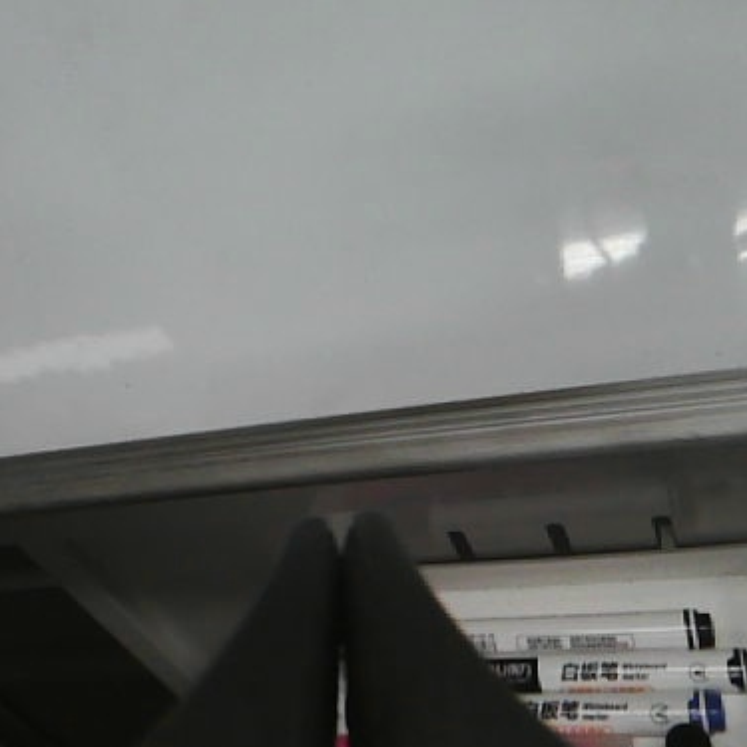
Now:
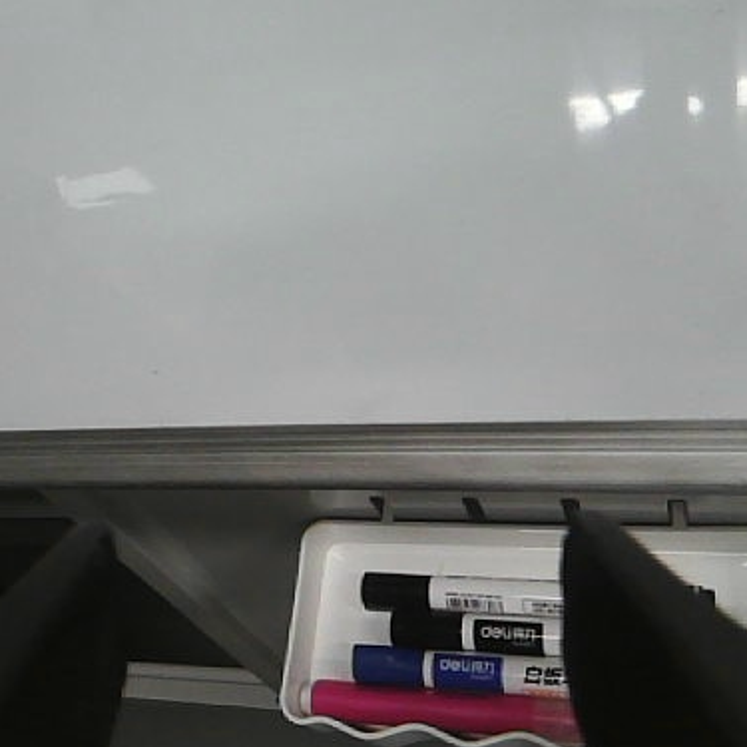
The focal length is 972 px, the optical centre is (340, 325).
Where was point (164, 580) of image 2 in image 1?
[159, 657]
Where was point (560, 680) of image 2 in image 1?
[557, 713]
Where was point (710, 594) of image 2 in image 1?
[706, 618]
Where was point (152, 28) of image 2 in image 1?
[114, 54]
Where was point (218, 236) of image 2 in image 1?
[180, 242]
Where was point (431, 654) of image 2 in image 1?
hidden
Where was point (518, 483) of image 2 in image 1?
[479, 460]
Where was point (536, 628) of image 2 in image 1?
[531, 663]
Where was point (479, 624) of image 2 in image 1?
hidden
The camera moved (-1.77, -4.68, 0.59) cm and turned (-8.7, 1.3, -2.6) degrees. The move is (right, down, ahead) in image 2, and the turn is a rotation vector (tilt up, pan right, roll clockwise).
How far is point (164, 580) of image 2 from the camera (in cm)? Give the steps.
In image 1: (159, 657)
Lens distortion: small
With the camera's turn undone = (159, 657) rotated by (8.7, -1.3, 2.6) degrees = (132, 492)
Disparity in y = 492 - 580 = -88 px
Pixels from centre = 492 - 325 = 167 px
Depth = (focal length * move down - pixels from centre * move ahead) / disparity = (972 * (-4.68) - 167 * 0.59) / (-88) = (-4548.96 - 98.53) / (-88) = -4647.49 / (-88) = 52.8 cm
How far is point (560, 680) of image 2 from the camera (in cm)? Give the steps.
In image 1: (557, 713)
Lens distortion: small
With the camera's turn undone = (557, 713) rotated by (8.7, -1.3, 2.6) degrees = (511, 558)
Disparity in y = 558 - 680 = -122 px
Pixels from centre = 558 - 325 = 233 px
Depth = (focal length * move down - pixels from centre * move ahead) / disparity = (972 * (-4.68) - 233 * 0.59) / (-122) = (-4548.96 - 137.47) / (-122) = -4686.43 / (-122) = 38.4 cm
